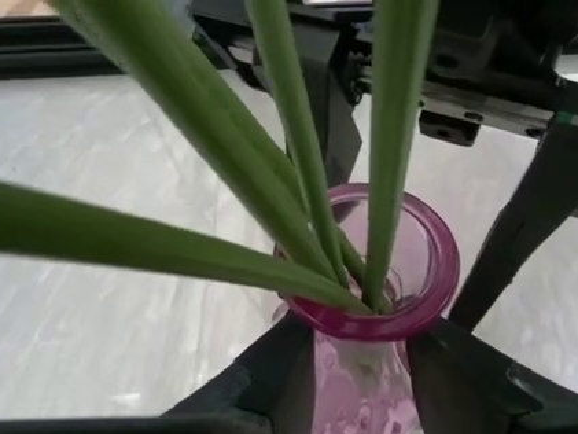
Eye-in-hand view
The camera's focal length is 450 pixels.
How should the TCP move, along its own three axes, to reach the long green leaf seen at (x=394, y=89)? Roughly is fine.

Right: 0 mm, then up: 55 mm, then back: 32 mm.

